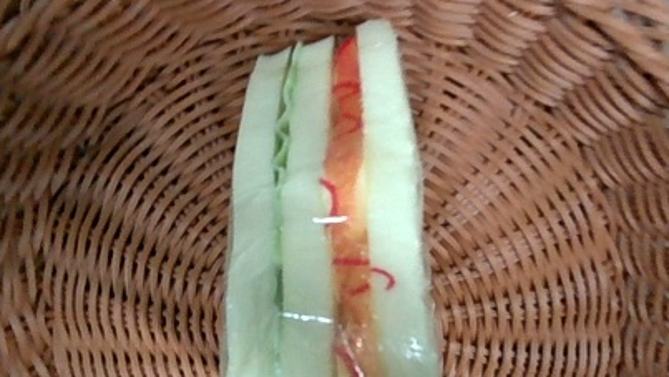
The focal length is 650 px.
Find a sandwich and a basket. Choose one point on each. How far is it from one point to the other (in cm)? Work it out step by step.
Sandwich: pixel (331, 268), depth ≈ 15.1 cm
Basket: pixel (590, 185), depth ≈ 22.5 cm
Difference across the image ≈ 8.9 cm
Depth difference = 22.5 - 15.1 = 7.4 cm
Distance = √(difference across the image² + depth difference²) = √(8.9² + 7.4²) = 11.6 cm
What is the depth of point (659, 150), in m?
0.196
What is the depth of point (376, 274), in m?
0.149
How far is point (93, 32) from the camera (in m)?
0.194
